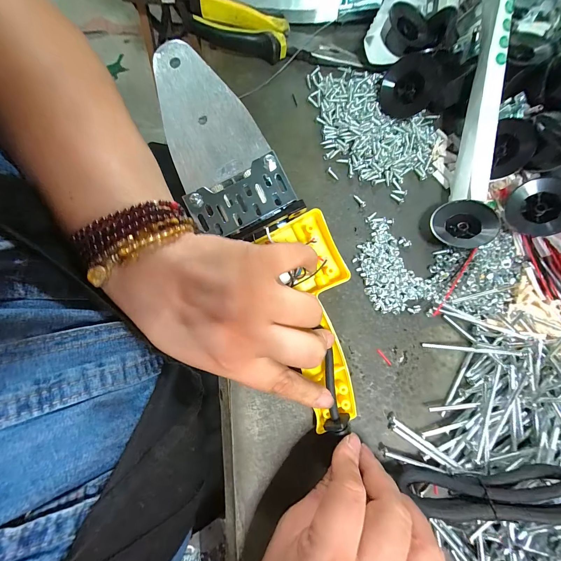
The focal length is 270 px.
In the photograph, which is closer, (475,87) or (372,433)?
(372,433)

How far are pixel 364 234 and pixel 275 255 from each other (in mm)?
118

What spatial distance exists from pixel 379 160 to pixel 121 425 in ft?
0.929

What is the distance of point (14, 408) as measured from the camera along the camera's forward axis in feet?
0.371

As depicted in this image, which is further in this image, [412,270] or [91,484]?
[412,270]

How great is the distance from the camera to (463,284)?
0.233 m

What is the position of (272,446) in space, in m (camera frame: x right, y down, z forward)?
(-0.006, 0.128, 0.209)

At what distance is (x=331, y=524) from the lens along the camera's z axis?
0.465ft

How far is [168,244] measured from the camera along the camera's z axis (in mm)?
150

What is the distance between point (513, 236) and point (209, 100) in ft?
0.944

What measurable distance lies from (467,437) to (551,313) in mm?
128

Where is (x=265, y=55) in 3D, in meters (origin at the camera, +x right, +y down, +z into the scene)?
(-0.015, -0.230, 0.276)

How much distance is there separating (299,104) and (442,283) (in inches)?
8.83

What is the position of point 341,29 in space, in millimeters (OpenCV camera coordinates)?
(67, -276, 297)

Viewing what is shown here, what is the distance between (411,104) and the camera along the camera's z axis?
0.254m

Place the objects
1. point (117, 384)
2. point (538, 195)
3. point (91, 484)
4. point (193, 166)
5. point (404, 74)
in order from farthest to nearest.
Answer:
point (404, 74) > point (538, 195) > point (193, 166) > point (117, 384) > point (91, 484)

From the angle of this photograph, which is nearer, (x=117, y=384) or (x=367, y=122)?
(x=117, y=384)

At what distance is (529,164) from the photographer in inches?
9.13

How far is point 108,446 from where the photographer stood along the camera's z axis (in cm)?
12.2

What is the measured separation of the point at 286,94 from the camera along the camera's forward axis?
10.99 inches

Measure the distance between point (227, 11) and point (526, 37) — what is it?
298mm

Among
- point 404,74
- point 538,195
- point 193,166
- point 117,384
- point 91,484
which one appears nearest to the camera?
point 91,484

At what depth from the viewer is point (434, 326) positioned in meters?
0.230
